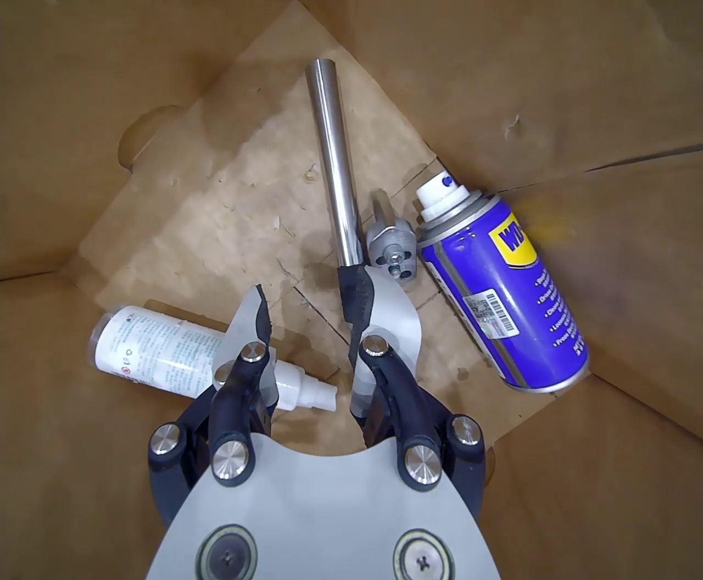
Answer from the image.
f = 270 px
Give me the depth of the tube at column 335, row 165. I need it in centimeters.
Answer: 13.7
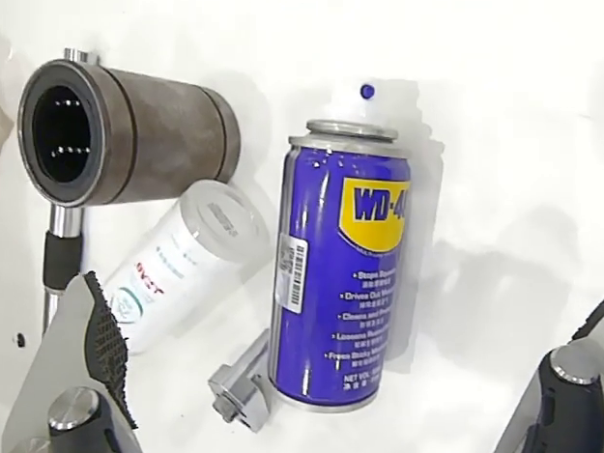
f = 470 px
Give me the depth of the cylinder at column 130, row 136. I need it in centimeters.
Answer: 15.8
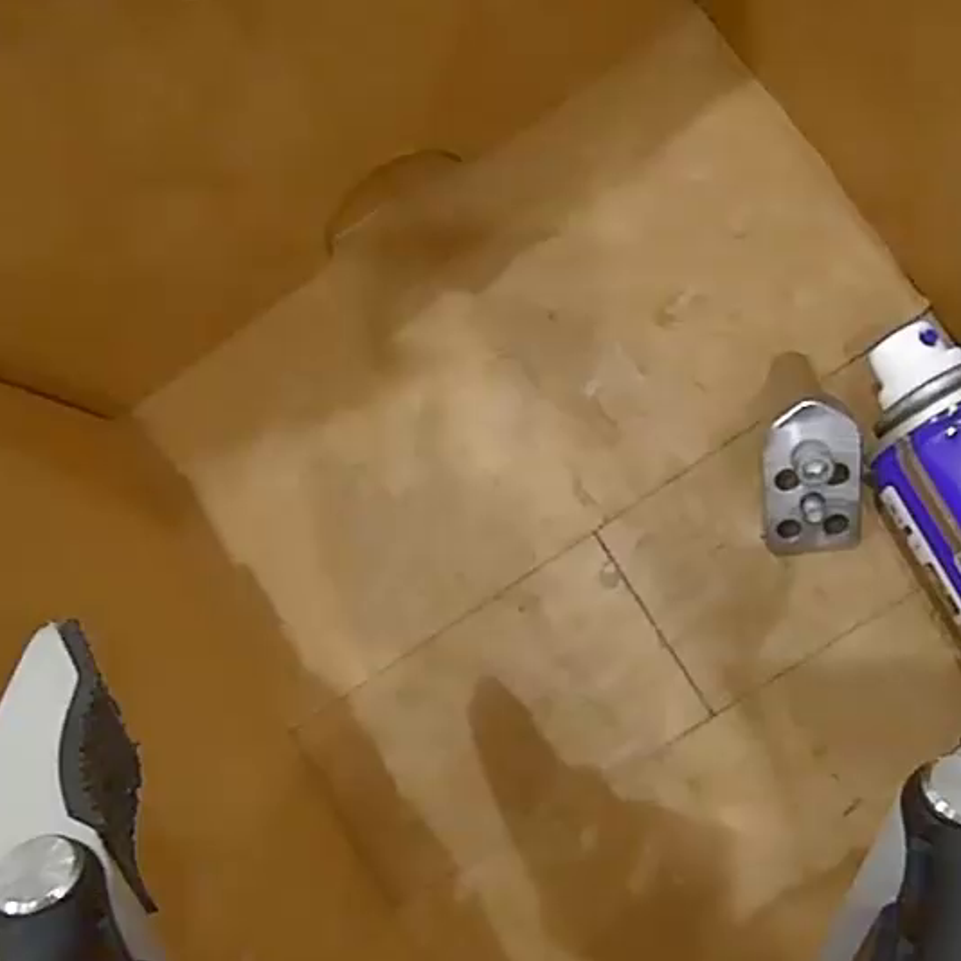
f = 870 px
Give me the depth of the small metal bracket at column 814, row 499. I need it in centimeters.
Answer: 21.6
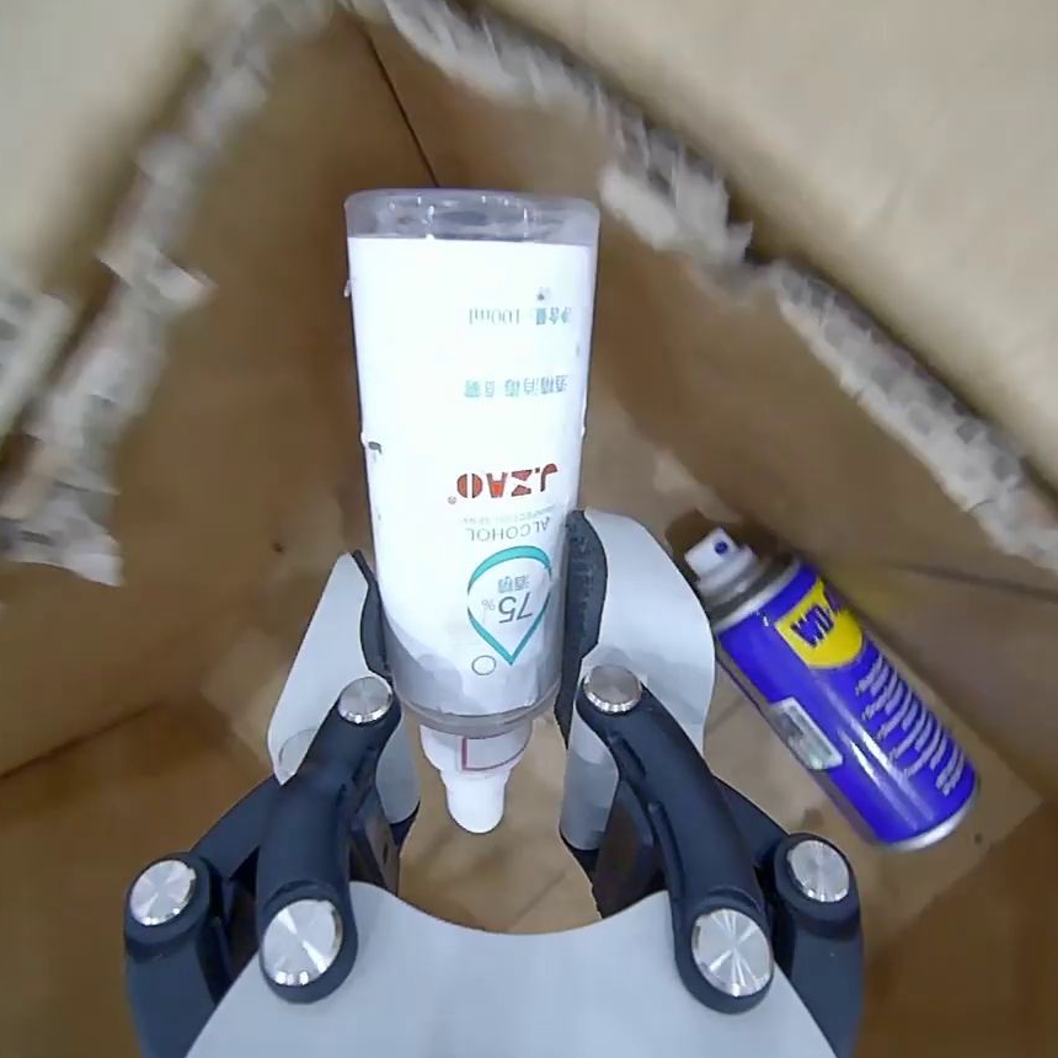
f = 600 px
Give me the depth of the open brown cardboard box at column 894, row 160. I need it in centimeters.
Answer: 6.3
